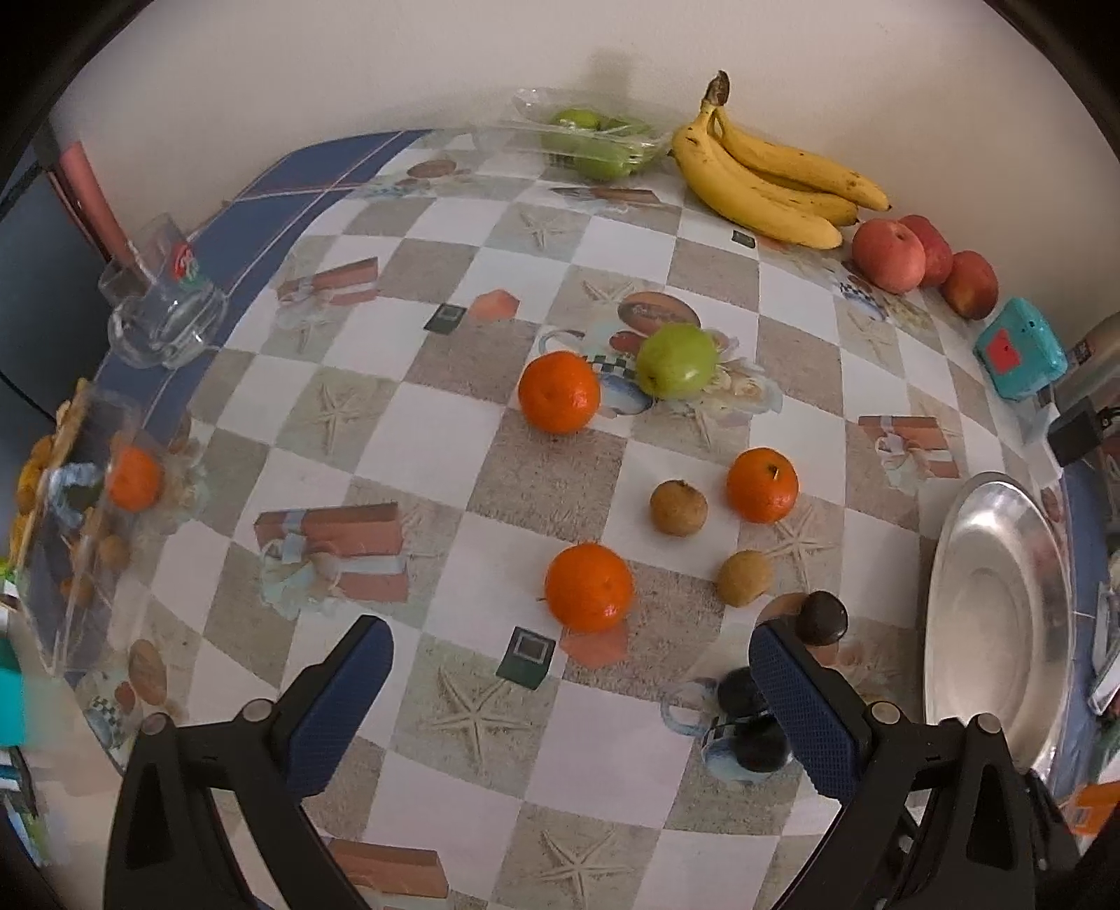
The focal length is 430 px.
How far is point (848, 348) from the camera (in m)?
0.253
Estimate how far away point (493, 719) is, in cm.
17.1
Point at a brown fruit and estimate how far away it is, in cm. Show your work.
Position in the image: (678, 507)
Endpoints: (650, 508), (707, 508)
Span in the image = 707 − 650 = 57 px
True span ≈ 2.6 cm
Distance = focal length × true span ÷ span in the image = 430 × 2.6 ÷ 57 = 19.6 cm
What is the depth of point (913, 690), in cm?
17.2
